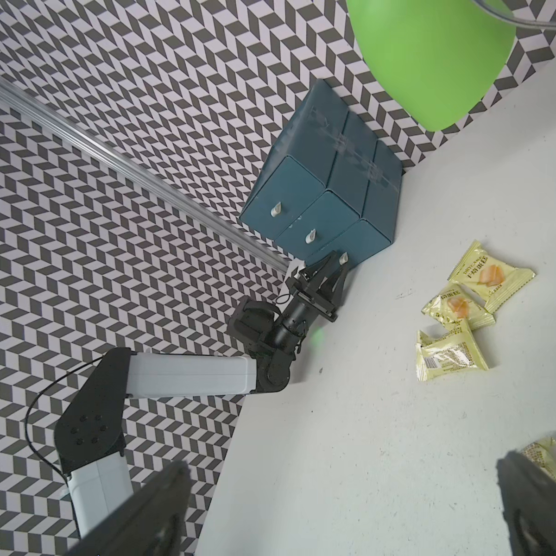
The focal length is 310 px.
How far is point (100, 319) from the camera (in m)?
0.730
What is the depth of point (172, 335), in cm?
82.3
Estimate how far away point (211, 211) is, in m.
0.900
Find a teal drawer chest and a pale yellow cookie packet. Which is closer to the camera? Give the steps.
Teal drawer chest: pixel (322, 203), depth ~ 49.8 cm
Pale yellow cookie packet: pixel (451, 354), depth ~ 31.9 cm
Compare the depths: 31.9 < 49.8
Answer: pale yellow cookie packet
